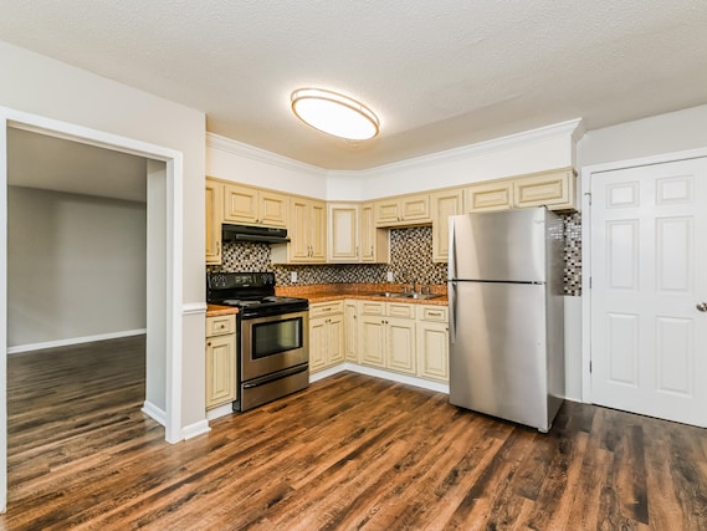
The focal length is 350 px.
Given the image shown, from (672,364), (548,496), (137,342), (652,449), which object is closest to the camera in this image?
(548,496)

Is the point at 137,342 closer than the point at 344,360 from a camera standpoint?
No

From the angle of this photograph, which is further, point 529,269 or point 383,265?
point 383,265

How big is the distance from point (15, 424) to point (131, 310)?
391 centimetres

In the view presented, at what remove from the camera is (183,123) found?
2.67 m

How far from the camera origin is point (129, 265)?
21.4 feet

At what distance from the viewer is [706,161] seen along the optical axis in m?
2.60

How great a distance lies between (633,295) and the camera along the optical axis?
291 cm

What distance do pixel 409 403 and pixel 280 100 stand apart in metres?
2.78

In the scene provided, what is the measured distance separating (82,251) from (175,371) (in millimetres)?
4728

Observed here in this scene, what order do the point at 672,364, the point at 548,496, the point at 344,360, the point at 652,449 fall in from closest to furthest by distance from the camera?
the point at 548,496, the point at 652,449, the point at 672,364, the point at 344,360

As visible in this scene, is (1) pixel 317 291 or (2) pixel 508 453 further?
(1) pixel 317 291

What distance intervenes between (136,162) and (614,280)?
4.98 m

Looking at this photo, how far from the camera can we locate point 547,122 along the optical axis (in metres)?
2.89

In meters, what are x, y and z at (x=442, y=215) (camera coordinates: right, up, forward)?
(0.97, 0.53, 3.71)

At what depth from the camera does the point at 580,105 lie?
258cm

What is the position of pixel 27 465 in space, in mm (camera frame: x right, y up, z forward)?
(-2084, -1284, 2307)

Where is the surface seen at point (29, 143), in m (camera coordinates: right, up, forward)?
(-3.03, 1.14, 3.36)

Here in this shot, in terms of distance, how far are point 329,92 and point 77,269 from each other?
5.83 metres

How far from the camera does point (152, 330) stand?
3129 mm

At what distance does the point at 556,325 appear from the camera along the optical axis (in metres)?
2.87

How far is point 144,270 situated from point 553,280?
269 inches

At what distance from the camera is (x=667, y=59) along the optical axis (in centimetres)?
199
